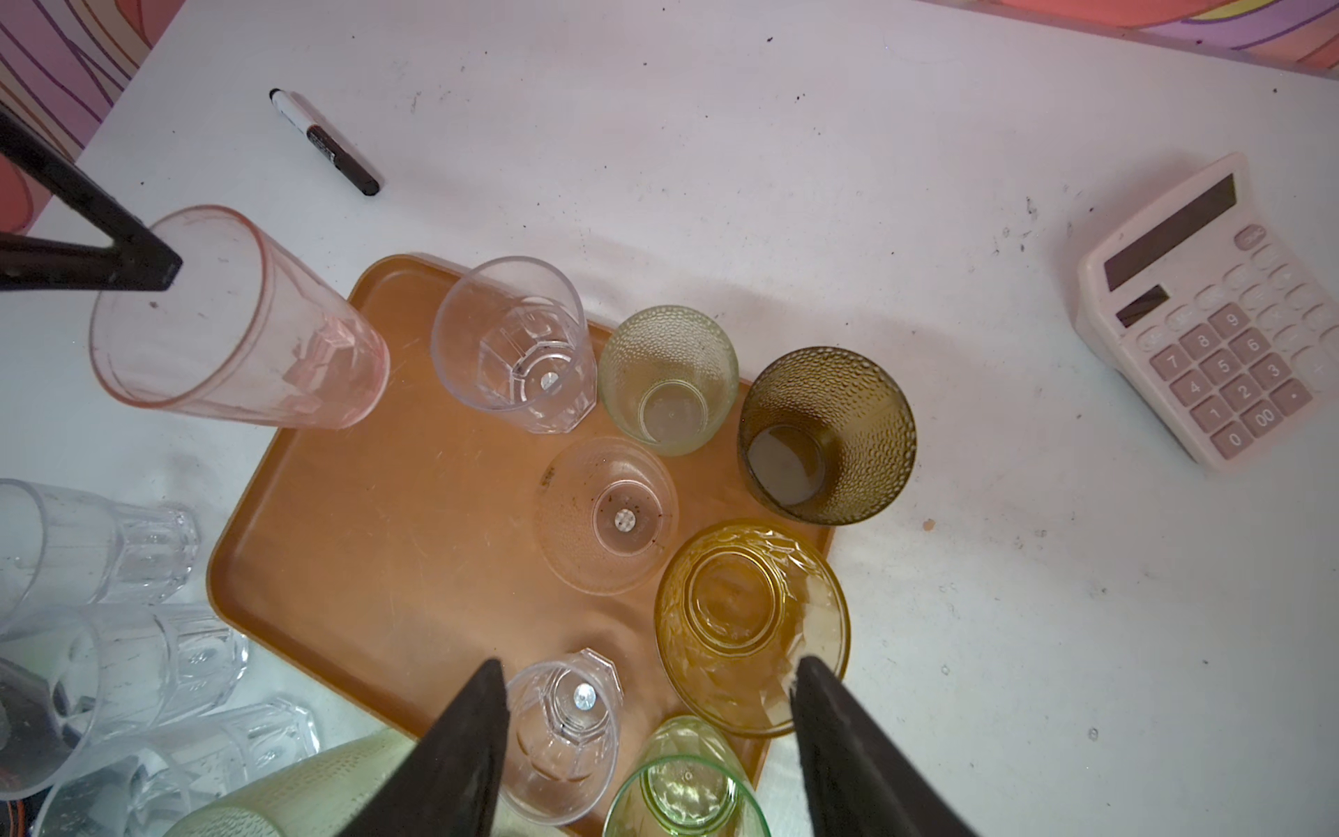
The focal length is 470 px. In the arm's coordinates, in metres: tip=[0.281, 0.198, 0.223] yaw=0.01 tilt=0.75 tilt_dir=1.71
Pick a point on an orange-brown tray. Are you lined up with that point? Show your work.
Orange-brown tray: pixel (379, 568)
Going straight down, the gripper lands at: (669, 616)
Error right in the image ~ -0.201 m
Error up in the image ~ 0.019 m
Image right, in the arm's axes = (cos(yaw), sin(yaw)) = (cos(0.01), sin(0.01)) = (1.000, 0.010)
Image up, in the arm's axes = (-sin(yaw), cos(yaw)) = (-0.010, 1.000)
Move = error right * image right + error up * image up = -0.201 * (1.000, 0.010) + 0.019 * (-0.010, 1.000) = (-0.201, 0.017) m
Goal = tip + move = (0.281, 0.198) + (-0.201, 0.017) = (0.080, 0.215) m
Length of the move = sqrt((-0.201)**2 + 0.017**2) = 0.202 m
Lined up (within 0.02 m)? 0.202 >= 0.02, so no
